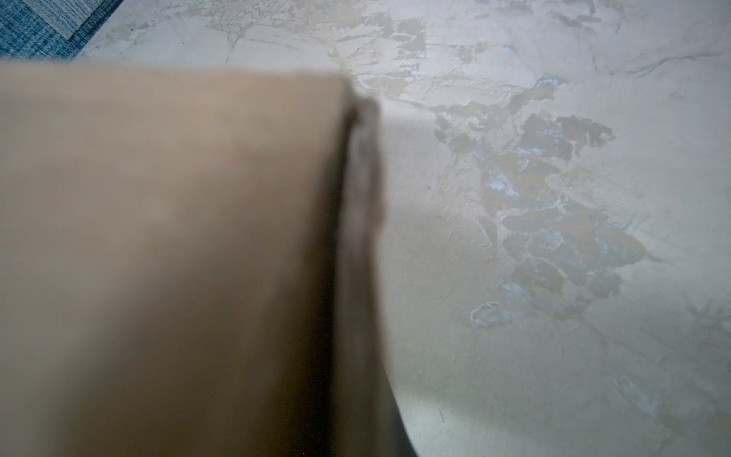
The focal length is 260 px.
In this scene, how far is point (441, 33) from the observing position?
255 millimetres

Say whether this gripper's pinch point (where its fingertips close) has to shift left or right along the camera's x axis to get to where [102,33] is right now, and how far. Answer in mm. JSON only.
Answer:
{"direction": "left", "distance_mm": 372}

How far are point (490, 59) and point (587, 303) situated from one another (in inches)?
7.93

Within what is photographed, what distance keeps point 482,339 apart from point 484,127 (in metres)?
0.152

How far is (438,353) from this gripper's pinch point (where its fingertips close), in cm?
8.6

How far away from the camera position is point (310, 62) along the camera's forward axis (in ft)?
0.896

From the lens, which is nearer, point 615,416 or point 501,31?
point 615,416

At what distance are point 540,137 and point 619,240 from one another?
85mm

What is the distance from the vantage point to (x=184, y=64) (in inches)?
12.17

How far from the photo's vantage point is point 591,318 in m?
0.154

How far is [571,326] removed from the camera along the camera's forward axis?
0.504ft

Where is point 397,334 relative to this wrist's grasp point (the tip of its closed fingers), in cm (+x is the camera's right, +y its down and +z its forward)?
(2.4, 1.7, 7.4)

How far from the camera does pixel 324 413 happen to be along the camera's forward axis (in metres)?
0.107

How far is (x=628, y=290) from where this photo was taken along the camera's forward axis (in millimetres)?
155

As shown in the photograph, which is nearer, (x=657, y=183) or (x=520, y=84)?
(x=657, y=183)

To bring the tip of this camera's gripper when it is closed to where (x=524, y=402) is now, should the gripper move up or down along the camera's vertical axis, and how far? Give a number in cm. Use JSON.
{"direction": "down", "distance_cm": 4.4}

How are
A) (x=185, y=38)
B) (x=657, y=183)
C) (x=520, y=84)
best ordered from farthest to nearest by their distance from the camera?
(x=185, y=38) > (x=520, y=84) > (x=657, y=183)

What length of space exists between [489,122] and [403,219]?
0.349 ft

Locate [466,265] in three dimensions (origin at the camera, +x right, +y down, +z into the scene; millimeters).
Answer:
(72, 26, 176)

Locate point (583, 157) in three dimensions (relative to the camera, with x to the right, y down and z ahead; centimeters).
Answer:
(16.2, -4.7, 18.8)

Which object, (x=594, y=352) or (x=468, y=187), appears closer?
(x=594, y=352)

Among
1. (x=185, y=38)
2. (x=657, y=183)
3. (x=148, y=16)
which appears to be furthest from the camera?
(x=148, y=16)

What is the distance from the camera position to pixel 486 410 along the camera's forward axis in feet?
0.482

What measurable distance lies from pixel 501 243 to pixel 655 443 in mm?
116

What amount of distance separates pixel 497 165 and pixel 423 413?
0.167 metres

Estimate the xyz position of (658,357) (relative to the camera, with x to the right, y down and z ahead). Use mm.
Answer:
(165, 69, 142)

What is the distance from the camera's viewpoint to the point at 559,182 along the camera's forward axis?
0.605 feet
